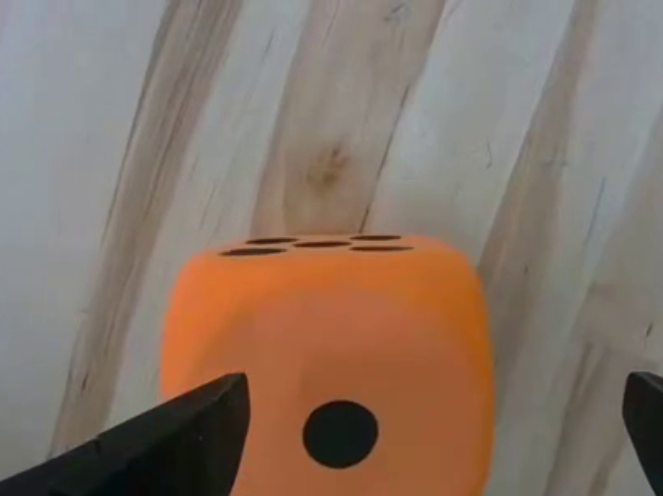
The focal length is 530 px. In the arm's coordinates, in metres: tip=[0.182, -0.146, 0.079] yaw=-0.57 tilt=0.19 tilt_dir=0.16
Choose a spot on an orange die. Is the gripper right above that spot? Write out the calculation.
Orange die: at (339, 316)
Spot straight below the gripper: (426, 366)
Gap right in the picture ≈ -0.020 m
Gap up in the picture ≈ 0.013 m
Picture right, in the arm's axes = (cos(yaw), sin(yaw)) = (cos(-0.57), sin(-0.57)) = (0.842, -0.540)
Picture up, in the arm's axes = (-sin(yaw), cos(yaw)) = (0.540, 0.842)
Move = gap right * picture right + gap up * picture up = -0.020 * (0.842, -0.540) + 0.013 * (0.540, 0.842) = (-0.010, 0.022) m
Goal = tip + move = (0.182, -0.146) + (-0.010, 0.022) = (0.172, -0.124) m
Distance to move = sqrt((-0.010)^2 + 0.022^2) = 0.024 m
Lined up (within 0.02 m)? 0.024 >= 0.02, so no
